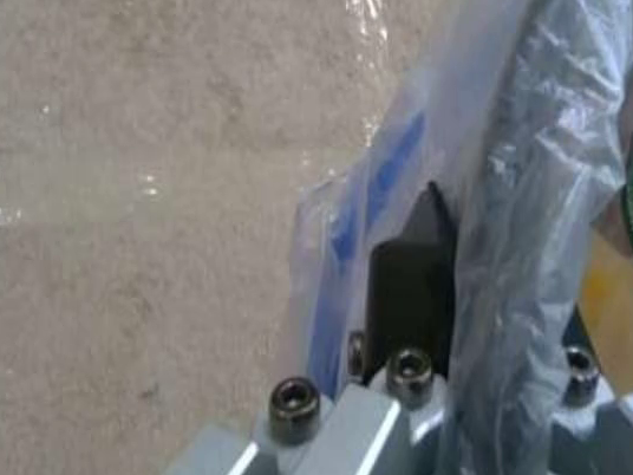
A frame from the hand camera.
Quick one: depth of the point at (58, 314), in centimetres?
45.4 centimetres
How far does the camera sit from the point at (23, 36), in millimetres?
502 millimetres
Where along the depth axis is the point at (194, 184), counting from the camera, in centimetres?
51.0 centimetres
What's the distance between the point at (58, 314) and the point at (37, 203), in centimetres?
6.7 centimetres
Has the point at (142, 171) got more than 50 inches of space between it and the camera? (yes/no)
No
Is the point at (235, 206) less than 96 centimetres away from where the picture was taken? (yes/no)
Yes
